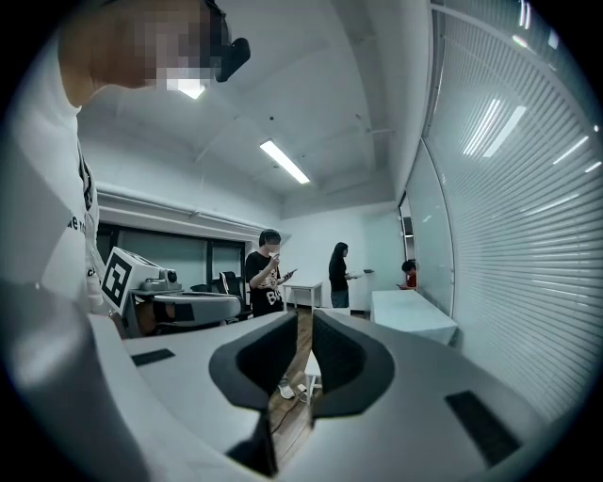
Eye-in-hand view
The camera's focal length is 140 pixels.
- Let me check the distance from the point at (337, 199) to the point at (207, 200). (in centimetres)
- 278.6 cm
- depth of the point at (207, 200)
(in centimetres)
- 219.7 cm
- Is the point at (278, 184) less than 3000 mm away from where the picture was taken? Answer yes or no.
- no
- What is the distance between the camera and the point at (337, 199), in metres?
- 3.332 m
